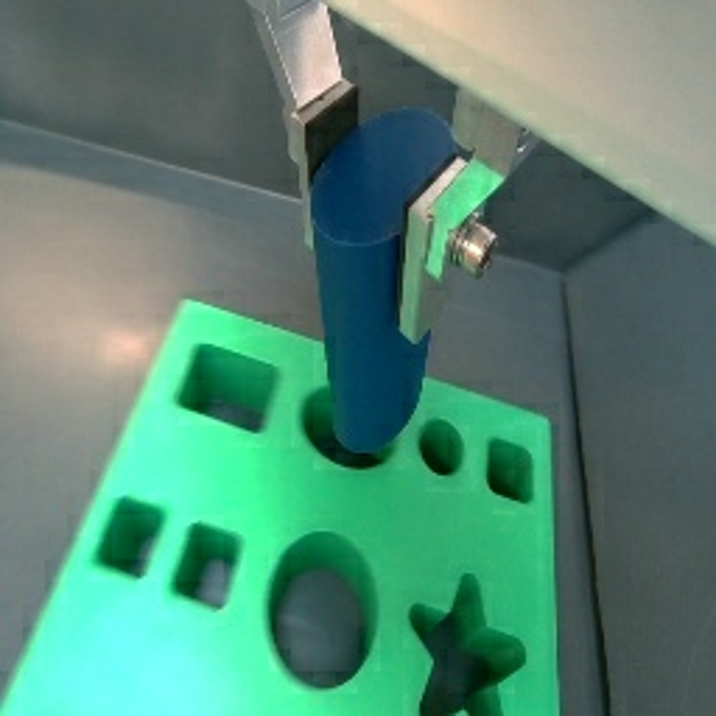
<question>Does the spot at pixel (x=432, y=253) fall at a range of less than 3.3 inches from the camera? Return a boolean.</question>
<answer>false</answer>
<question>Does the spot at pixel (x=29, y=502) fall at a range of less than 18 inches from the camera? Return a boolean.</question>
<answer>true</answer>
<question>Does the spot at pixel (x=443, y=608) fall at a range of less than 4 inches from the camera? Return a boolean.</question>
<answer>false</answer>
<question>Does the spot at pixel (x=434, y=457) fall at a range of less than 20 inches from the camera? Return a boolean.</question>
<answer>true</answer>
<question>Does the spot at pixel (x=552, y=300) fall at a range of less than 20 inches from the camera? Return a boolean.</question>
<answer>true</answer>
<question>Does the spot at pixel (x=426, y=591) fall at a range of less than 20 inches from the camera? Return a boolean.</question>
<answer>true</answer>
